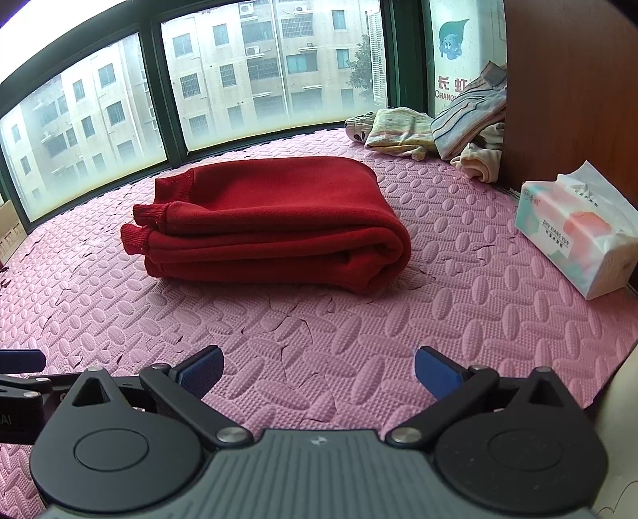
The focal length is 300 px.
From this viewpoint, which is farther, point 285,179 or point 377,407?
point 285,179

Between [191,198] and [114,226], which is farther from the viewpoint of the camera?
[114,226]

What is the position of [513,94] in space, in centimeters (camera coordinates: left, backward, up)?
(-25.3, -26.7, 23.6)

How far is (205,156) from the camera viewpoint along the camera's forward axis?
0.669m

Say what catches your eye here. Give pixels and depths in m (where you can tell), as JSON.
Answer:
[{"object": "tissue pack", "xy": [578, 232]}, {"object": "red garment", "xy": [271, 224], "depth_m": 0.219}, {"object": "pink foam mat", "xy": [459, 327], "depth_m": 0.183}, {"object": "brown wooden panel", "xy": [570, 88]}]

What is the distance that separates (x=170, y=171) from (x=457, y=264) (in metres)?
0.651

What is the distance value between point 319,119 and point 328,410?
0.748m

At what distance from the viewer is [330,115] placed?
2.346 ft

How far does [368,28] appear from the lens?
0.572 metres

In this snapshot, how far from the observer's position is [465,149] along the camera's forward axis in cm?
36.1

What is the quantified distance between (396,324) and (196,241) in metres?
0.165

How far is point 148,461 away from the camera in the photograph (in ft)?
0.139

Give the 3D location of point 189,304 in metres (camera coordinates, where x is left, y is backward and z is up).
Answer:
(0.111, -0.239, -0.024)

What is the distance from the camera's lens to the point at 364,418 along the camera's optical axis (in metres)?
0.146

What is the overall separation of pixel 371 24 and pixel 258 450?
88.2cm

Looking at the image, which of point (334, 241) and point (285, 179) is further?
point (285, 179)

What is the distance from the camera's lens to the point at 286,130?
0.702m

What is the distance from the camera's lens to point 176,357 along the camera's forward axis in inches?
7.62
